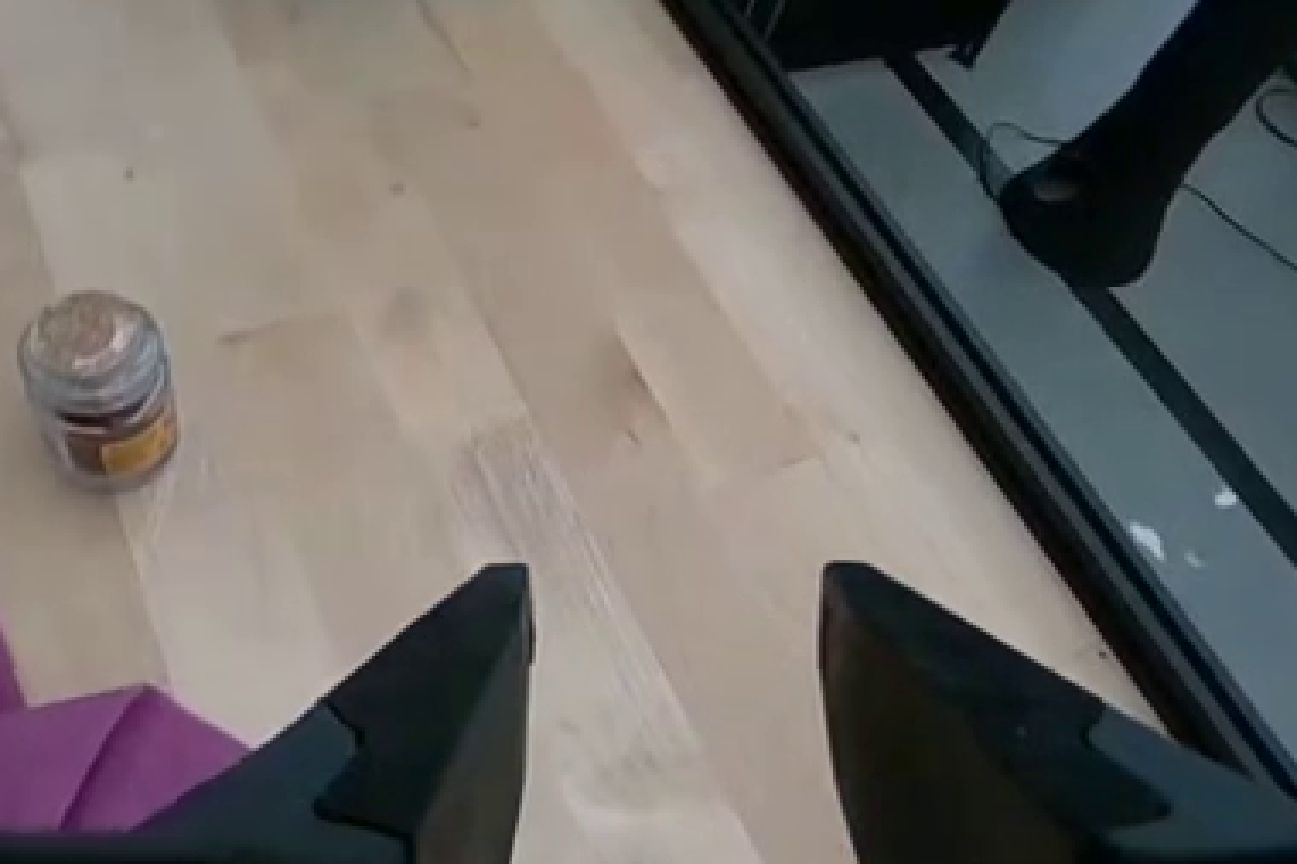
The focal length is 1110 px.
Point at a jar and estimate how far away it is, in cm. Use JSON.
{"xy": [93, 343], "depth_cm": 30.8}
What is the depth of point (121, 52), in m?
0.453
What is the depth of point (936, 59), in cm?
201.3
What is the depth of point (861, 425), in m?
0.423
